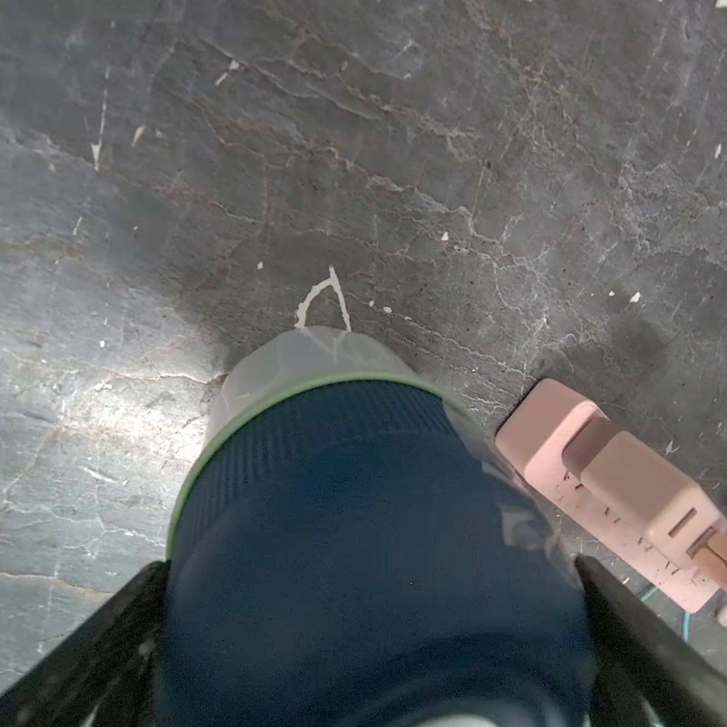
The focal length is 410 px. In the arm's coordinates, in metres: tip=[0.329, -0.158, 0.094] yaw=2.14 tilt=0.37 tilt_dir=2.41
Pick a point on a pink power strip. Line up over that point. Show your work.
Pink power strip: at (555, 412)
Going straight down, the gripper lands at: (299, 414)
Gap right in the image ≈ 0.109 m
Gap up in the image ≈ -0.008 m
Image right, in the arm's axes = (cos(yaw), sin(yaw)) = (cos(2.14), sin(2.14)) = (-0.539, 0.842)
Image up, in the arm's axes = (-sin(yaw), cos(yaw)) = (-0.842, -0.539)
Move = gap right × image right + gap up × image up = 0.109 × (-0.539, 0.842) + (-0.008) × (-0.842, -0.539) = (-0.052, 0.096) m
Goal = tip + move = (0.329, -0.158) + (-0.052, 0.096) = (0.277, -0.062) m
Distance to move = √((-0.052)² + 0.096²) = 0.109 m
Lined up before the move (within 0.02 m)? 0.109 ≥ 0.02, so no
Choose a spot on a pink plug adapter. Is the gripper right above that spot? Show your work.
Pink plug adapter: at (592, 469)
Going straight down, the gripper lands at: (299, 414)
Gap right in the image ≈ 0.109 m
Gap up in the image ≈ -0.021 m
Image right, in the arm's axes = (cos(yaw), sin(yaw)) = (cos(2.14), sin(2.14)) = (-0.539, 0.842)
Image up, in the arm's axes = (-sin(yaw), cos(yaw)) = (-0.842, -0.539)
Move = gap right × image right + gap up × image up = 0.109 × (-0.539, 0.842) + (-0.021) × (-0.842, -0.539) = (-0.041, 0.103) m
Goal = tip + move = (0.329, -0.158) + (-0.041, 0.103) = (0.288, -0.055) m
Distance to move = √((-0.041)² + 0.103²) = 0.111 m
Lined up (within 0.02 m)? 0.111 ≥ 0.02, so no
